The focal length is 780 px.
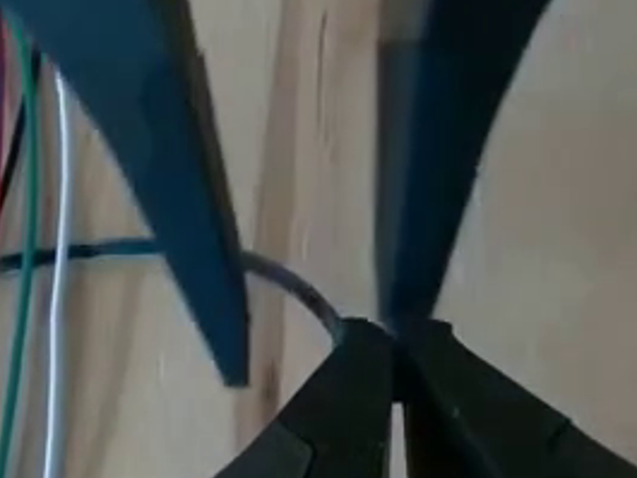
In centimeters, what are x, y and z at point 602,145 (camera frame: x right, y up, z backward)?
(6.2, 2.0, -16.9)

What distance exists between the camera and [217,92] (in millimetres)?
195

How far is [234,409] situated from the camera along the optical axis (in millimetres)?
176

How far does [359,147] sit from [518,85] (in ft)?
0.13

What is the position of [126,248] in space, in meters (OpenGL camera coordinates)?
(-0.047, -0.002, -0.192)

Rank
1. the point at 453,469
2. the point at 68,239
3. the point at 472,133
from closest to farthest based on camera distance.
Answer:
the point at 453,469 < the point at 472,133 < the point at 68,239

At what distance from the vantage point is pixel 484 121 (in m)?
0.10

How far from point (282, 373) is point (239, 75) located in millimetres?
74

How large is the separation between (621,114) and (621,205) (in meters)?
0.02

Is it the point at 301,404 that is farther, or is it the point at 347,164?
the point at 347,164

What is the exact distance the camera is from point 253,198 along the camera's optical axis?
0.19 meters

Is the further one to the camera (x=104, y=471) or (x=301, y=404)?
(x=104, y=471)

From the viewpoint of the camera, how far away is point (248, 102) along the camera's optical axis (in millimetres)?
192

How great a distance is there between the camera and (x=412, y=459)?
0.09 meters

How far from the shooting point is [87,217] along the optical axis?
196mm

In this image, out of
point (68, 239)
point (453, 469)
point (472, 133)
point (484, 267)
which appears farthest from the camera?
point (68, 239)

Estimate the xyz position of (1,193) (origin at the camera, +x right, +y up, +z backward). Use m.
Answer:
(-0.084, 0.012, -0.204)

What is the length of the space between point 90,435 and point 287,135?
8.5 centimetres

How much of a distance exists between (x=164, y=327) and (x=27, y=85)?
80 millimetres

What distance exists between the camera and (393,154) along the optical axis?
0.11 metres

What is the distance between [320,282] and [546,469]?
0.12 meters

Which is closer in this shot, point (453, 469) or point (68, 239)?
point (453, 469)

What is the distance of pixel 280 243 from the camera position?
0.598ft
